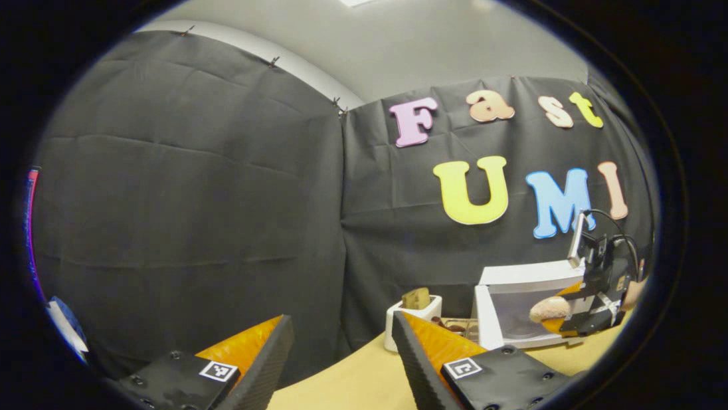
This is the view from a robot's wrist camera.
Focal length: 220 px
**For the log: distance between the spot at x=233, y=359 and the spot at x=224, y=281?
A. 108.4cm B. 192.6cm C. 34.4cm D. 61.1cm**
D

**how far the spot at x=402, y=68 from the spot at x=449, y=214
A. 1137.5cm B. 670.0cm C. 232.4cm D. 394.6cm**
C

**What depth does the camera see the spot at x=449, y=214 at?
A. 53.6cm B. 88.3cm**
B

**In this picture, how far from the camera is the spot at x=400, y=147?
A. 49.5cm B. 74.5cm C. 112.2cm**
C

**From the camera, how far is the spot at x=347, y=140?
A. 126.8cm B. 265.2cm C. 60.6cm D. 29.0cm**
A

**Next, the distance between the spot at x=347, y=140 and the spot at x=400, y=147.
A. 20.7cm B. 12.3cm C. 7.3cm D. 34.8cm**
D

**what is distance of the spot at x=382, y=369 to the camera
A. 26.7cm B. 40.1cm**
B

